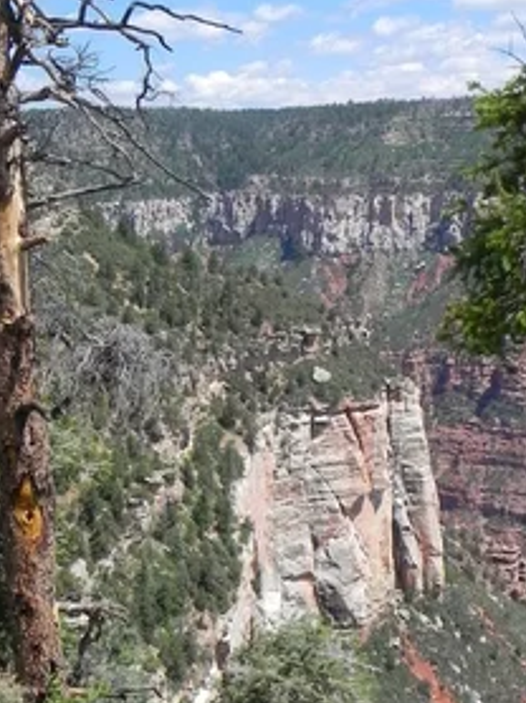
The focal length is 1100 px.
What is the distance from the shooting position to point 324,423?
49684mm

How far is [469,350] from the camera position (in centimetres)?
641

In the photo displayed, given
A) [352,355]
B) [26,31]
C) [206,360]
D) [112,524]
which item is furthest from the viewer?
[352,355]

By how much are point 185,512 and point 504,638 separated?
29.5 m

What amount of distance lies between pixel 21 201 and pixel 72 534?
1221cm

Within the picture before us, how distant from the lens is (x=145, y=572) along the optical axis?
3368 centimetres

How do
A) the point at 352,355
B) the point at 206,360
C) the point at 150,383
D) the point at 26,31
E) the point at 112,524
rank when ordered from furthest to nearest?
1. the point at 352,355
2. the point at 206,360
3. the point at 112,524
4. the point at 150,383
5. the point at 26,31

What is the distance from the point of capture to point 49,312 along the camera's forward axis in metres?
7.81

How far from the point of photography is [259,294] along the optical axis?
51.9 m

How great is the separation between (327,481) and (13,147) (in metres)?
45.7

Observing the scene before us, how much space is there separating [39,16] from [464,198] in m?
2.73

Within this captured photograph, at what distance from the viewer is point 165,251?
169ft

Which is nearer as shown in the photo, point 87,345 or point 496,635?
point 87,345

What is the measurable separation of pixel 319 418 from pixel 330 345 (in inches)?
182

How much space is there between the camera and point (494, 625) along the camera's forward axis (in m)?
61.6

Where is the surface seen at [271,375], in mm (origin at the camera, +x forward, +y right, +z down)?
(47411, 353, 1017)

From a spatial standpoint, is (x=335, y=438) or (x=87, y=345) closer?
(x=87, y=345)

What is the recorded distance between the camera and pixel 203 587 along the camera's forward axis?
37.3 meters

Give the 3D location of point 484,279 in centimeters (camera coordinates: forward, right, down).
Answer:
(616, 123, -40)

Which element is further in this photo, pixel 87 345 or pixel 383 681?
pixel 383 681

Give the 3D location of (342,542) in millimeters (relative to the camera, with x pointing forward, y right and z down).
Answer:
(52820, 3739, 9042)

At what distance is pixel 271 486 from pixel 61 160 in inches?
1611

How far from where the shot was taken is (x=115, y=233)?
49.0 metres
